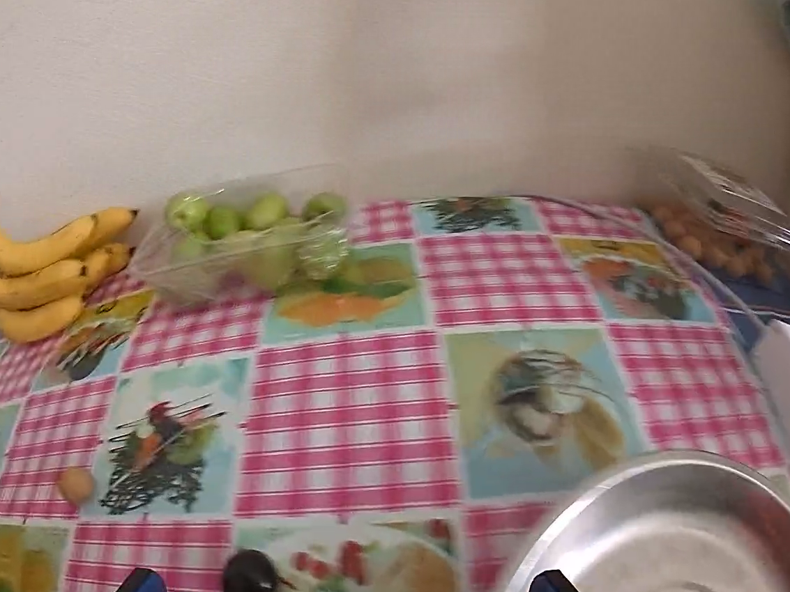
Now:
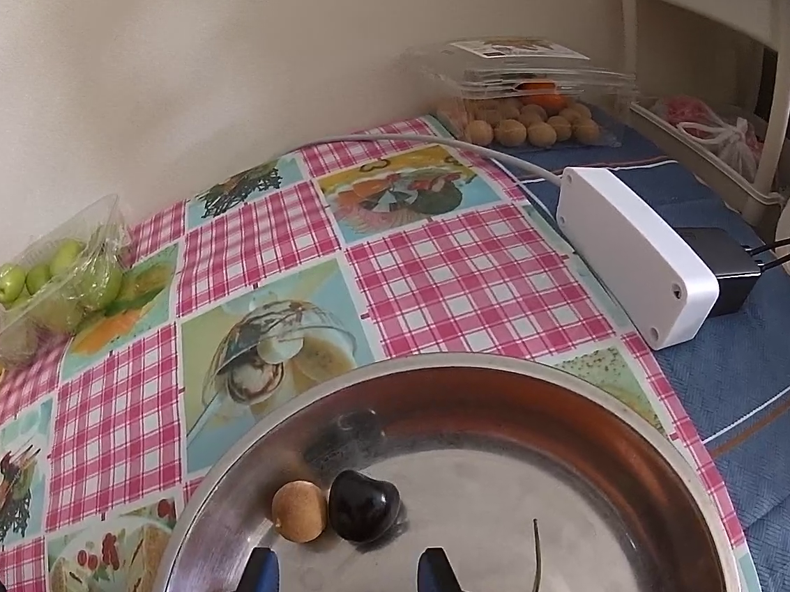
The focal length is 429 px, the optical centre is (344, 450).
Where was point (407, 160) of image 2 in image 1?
[633, 251]
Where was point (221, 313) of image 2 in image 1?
[490, 340]
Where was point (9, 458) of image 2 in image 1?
[165, 409]
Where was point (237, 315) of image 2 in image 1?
[508, 349]
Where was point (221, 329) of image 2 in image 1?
[492, 357]
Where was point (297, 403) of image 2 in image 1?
[625, 467]
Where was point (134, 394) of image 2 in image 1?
[385, 391]
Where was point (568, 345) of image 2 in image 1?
[761, 465]
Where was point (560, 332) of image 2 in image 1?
[756, 453]
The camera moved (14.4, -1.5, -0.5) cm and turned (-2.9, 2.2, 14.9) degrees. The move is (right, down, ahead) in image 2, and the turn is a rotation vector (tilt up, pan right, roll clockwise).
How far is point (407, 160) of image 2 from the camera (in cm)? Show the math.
In image 1: (633, 251)
Lens distortion: too large to triangulate
Estimated depth ~ 29.6 cm
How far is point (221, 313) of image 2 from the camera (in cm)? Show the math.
In image 1: (490, 340)
Lens distortion: too large to triangulate
Estimated depth ~ 26.5 cm
